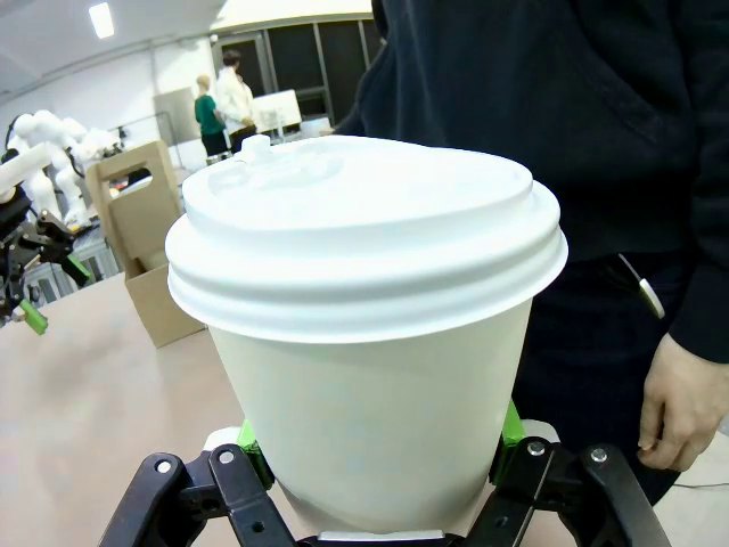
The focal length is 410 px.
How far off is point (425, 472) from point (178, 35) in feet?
19.836

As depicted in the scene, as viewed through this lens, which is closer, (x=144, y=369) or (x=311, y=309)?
(x=311, y=309)

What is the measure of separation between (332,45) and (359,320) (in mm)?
6457

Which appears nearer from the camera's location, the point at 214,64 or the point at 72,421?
the point at 72,421

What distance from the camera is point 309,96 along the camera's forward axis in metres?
5.585

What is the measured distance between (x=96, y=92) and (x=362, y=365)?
6007 millimetres

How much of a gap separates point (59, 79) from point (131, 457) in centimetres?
594.2

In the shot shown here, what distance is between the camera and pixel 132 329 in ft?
1.632

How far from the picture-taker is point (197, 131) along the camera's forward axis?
5.110 meters

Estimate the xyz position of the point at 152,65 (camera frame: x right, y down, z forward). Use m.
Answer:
(-2.819, -2.892, 4.493)

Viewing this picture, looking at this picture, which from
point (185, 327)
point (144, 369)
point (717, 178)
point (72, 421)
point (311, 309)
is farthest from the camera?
point (185, 327)

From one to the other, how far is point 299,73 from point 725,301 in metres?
6.141

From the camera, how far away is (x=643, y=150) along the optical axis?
0.192 m

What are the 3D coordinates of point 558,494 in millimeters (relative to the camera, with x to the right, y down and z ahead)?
(50, 54, 90)

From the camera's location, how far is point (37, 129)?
1.421m

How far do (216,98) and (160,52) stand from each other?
2.059 metres

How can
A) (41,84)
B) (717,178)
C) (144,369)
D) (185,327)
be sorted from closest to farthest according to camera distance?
1. (717,178)
2. (144,369)
3. (185,327)
4. (41,84)

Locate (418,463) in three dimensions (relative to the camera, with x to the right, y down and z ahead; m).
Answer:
(0.012, 0.039, 0.084)

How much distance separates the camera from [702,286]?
0.626 feet

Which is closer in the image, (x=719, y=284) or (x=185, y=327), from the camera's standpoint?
(x=719, y=284)

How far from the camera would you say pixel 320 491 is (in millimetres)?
93

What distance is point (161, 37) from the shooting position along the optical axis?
431.0 cm

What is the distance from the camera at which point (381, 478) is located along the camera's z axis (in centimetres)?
8.6
